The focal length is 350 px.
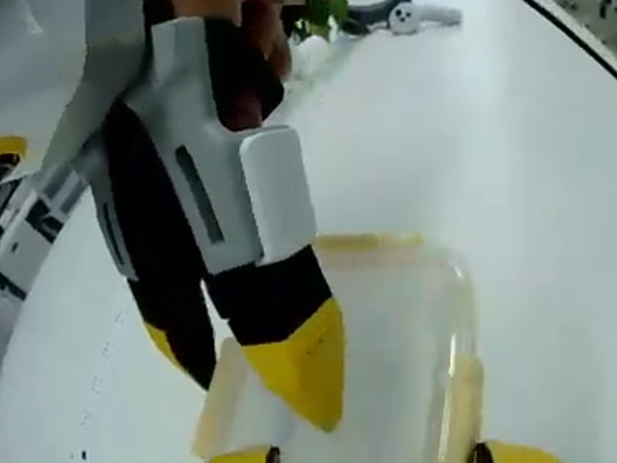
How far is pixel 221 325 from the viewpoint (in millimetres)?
276

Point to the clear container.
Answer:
(372, 434)

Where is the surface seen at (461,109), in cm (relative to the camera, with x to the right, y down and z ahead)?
(15.4, -13.6, 33.3)

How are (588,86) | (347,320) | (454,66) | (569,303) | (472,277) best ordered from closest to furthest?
(569,303) → (472,277) → (347,320) → (588,86) → (454,66)

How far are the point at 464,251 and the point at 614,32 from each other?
3.083 meters

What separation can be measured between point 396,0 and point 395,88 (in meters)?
0.319

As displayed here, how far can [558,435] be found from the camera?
0.122m

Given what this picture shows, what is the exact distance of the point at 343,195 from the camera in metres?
0.312

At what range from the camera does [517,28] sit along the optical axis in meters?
0.446

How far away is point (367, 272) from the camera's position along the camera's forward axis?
0.246 meters

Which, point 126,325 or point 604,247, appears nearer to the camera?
point 604,247

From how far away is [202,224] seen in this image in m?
0.090

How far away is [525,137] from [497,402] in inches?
9.37

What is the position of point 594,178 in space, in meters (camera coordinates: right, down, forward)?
(0.221, -0.053, 0.208)

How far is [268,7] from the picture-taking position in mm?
107

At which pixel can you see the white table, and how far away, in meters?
[536, 187], 0.229 meters

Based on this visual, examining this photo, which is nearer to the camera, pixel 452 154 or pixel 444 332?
pixel 444 332

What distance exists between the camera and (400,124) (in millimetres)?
354

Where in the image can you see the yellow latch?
(459, 425)

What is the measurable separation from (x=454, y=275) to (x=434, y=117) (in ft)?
0.656
